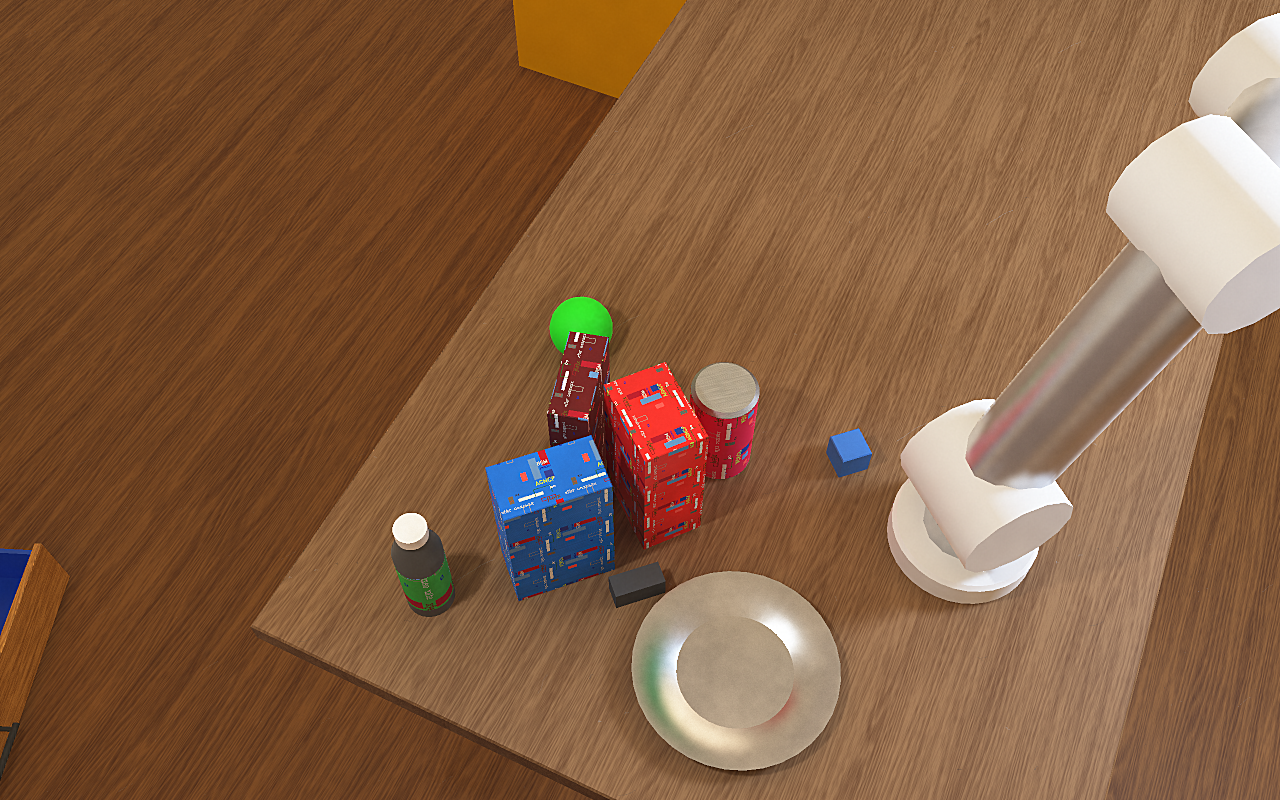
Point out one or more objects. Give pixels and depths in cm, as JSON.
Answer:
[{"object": "cube", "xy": [848, 452], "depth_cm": 123.2}, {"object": "box", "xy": [554, 516], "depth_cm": 106.4}]

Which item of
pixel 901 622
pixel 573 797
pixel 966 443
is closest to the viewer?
pixel 966 443

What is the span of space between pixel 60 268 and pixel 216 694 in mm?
1062

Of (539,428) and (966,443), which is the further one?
(539,428)

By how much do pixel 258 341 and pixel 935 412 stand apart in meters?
1.61

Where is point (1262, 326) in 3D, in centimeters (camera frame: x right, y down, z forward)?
(127.8, -15.1, 250.7)

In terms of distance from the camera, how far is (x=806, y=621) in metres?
1.15

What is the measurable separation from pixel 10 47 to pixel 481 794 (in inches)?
86.64

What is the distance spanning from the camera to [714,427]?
1168 mm

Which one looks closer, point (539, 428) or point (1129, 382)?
point (1129, 382)

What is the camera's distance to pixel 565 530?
1.09m

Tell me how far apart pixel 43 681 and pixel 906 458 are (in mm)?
1624

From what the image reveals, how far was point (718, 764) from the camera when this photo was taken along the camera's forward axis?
1.07 m

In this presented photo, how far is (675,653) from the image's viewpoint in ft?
3.74

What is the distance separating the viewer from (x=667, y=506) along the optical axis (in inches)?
45.39

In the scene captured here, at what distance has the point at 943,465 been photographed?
1.10 m

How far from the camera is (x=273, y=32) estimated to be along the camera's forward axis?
118.15 inches

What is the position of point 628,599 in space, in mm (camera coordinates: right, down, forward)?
(-11, 190, 1164)
